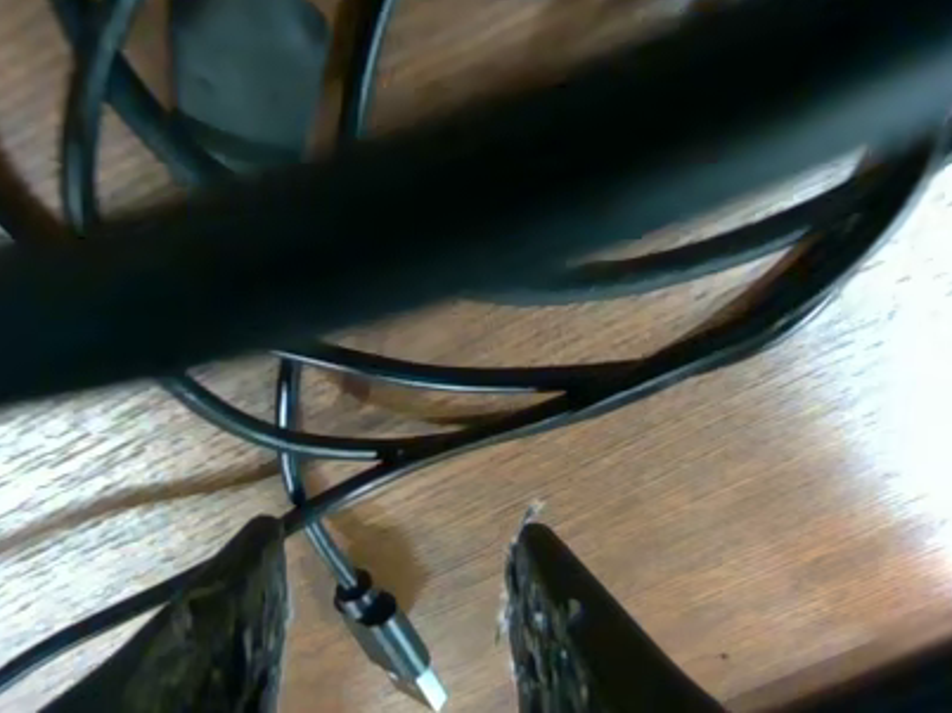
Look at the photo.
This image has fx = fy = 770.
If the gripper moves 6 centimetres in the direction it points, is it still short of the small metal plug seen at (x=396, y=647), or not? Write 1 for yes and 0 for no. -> 0
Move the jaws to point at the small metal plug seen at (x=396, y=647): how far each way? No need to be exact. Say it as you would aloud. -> Left zero centimetres / down five centimetres
